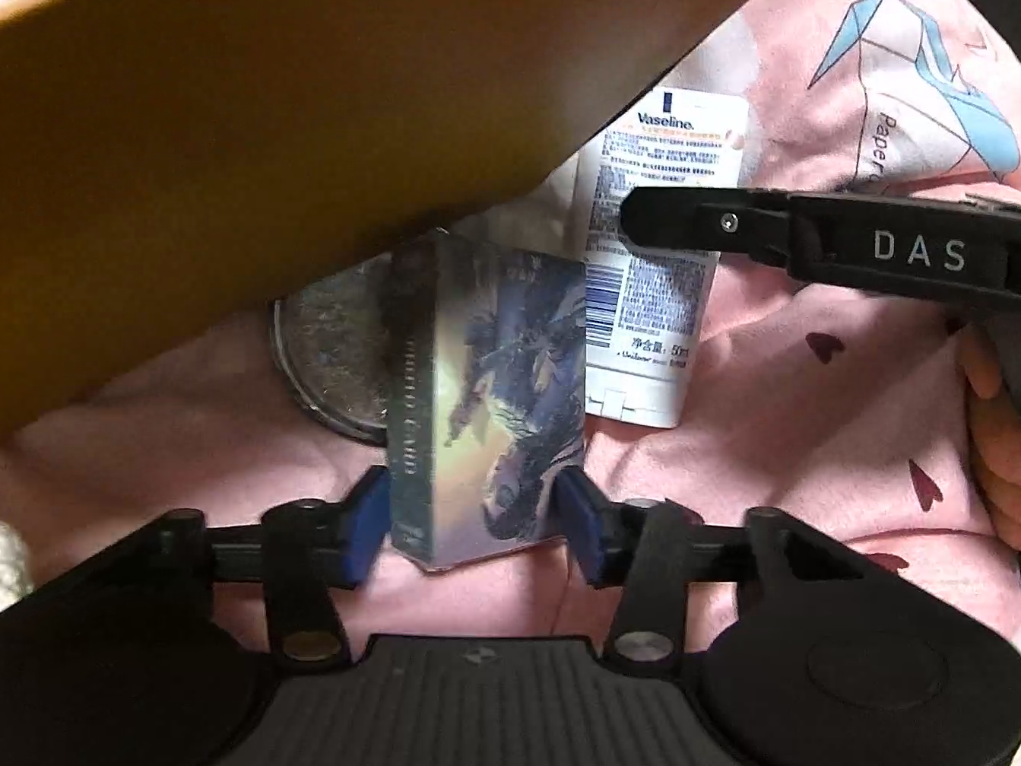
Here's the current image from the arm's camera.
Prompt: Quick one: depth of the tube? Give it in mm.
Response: 173 millimetres

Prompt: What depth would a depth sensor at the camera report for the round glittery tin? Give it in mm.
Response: 163 millimetres

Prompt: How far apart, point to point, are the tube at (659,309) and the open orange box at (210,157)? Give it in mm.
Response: 140 millimetres

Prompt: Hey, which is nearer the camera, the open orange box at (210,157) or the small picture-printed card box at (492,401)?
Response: the open orange box

